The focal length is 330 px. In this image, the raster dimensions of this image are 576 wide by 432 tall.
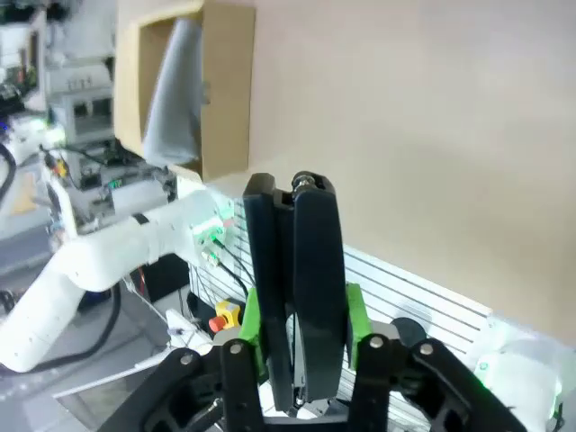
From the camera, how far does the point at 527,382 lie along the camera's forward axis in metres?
0.37

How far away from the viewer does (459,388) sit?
79 millimetres

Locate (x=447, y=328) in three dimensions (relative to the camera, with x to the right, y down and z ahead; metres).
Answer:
(0.286, 0.190, 0.511)

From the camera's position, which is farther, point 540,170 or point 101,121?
point 101,121

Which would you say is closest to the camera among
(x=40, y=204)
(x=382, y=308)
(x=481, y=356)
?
(x=481, y=356)

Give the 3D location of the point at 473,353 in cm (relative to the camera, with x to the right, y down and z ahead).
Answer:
(33.5, 23.7, 48.4)

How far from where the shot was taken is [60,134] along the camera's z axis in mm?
1685

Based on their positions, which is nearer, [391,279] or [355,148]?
[355,148]

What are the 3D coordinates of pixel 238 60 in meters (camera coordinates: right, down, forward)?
(-0.067, -0.214, 0.390)

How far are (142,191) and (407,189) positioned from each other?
7.634ft

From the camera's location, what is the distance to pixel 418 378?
95 millimetres

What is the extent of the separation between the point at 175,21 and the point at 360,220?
1.352ft

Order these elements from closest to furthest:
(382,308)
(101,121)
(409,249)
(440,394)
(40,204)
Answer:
(440,394) → (409,249) → (382,308) → (101,121) → (40,204)

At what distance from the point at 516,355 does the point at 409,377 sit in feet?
1.60

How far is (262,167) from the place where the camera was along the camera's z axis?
46.5cm

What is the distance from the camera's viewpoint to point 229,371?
93 millimetres

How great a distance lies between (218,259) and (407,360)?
0.72 meters

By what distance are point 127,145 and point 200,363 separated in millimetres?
607

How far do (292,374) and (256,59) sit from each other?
1.316 feet

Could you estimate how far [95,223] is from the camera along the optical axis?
81.00 inches

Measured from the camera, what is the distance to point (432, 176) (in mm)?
314

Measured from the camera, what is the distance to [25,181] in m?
2.18
